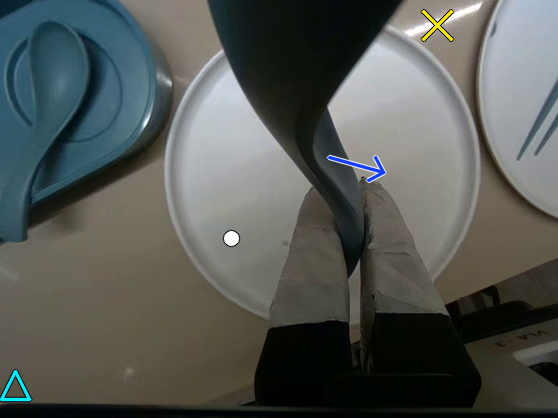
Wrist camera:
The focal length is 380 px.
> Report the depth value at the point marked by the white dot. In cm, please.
approx. 29.7 centimeters
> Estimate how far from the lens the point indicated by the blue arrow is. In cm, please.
approx. 29.0 centimeters
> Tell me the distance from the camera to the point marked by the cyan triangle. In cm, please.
approx. 31.9 centimeters
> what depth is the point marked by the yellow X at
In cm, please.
approx. 26.7 centimeters
